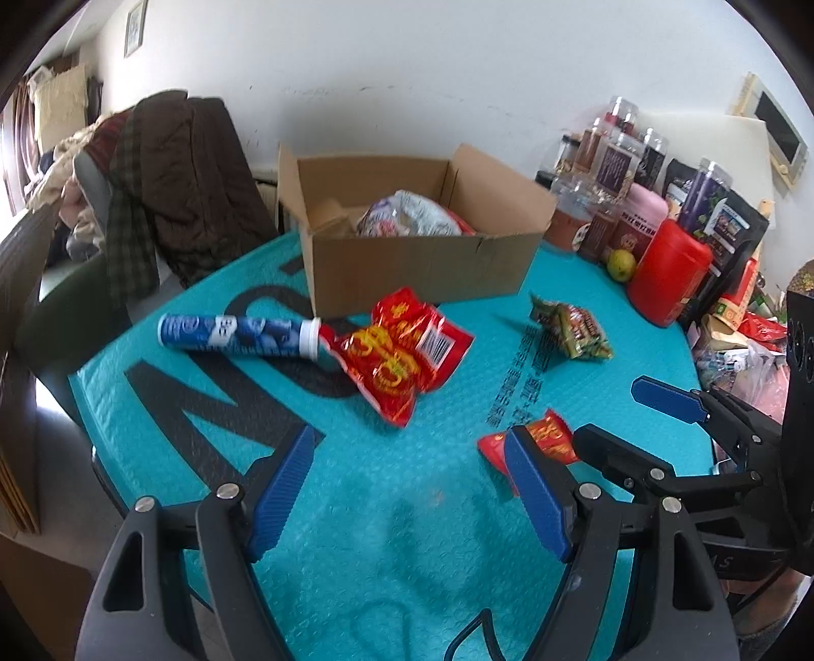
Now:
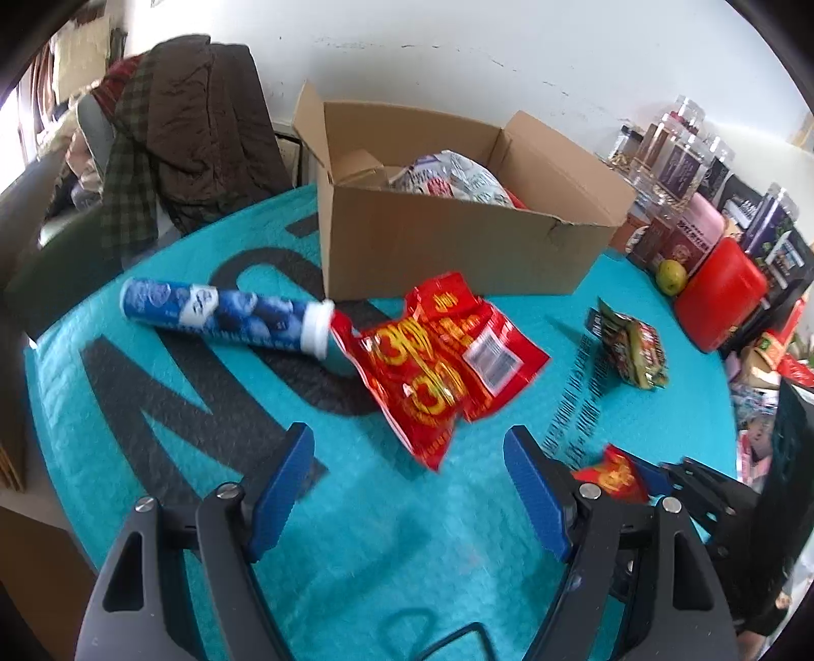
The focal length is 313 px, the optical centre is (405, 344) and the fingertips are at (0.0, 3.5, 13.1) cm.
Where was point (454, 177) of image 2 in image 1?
[405, 214]
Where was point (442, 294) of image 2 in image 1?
[397, 305]
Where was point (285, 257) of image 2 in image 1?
[281, 290]
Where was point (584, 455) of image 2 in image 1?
[528, 416]
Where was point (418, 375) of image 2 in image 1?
[382, 361]
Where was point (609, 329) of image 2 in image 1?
[544, 316]
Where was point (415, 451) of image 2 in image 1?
[386, 415]
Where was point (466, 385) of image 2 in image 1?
[419, 366]
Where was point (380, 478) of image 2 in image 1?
[364, 439]
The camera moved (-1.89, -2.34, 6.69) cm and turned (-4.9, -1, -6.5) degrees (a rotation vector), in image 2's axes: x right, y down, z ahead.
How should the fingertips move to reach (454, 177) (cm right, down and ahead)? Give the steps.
Same point in image 1: (405, 214)
Lens distortion: too large to triangulate
Depth: about 23.4 cm
Right of the camera: about 4.0 cm
Down from the camera: about -14.0 cm
From the fingertips = (right, down, depth) - fingertips = (4.0, -14.0, 23.4) - (0.0, 3.5, 13.1) = (4.0, -17.5, 10.3) cm
Between the fingers? no
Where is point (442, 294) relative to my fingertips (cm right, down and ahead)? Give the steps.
Same point in image 1: (397, 305)
Lens distortion: small
Corrected for the turn = (397, 305) rotated by (4.9, 1, 6.5) degrees = (408, 277)
Disparity in x = 408 - 442 = -34 px
Pixels from centre = 408 - 405 = 3 px
Depth = (focal length * move right - pixels from centre * move ahead) / disparity = (313 * (-1.89) - 3 * 6.69) / (-34) = (-591.57 - 20.07) / (-34) = -611.64 / (-34) = 18.0 cm
Right of the camera = (x - centre x) * depth / focal length = (442 - 405) * 18.0 / 313 = 2.1 cm
Down from the camera = (y - centre y) * depth / focal length = (294 - 344) * 18.0 / 313 = -2.9 cm
From the fingertips = (right, down, depth) - fingertips = (2.1, -2.9, 18.0) - (0.0, 3.5, 13.1) = (2.1, -6.4, 4.9) cm
Between the fingers? no
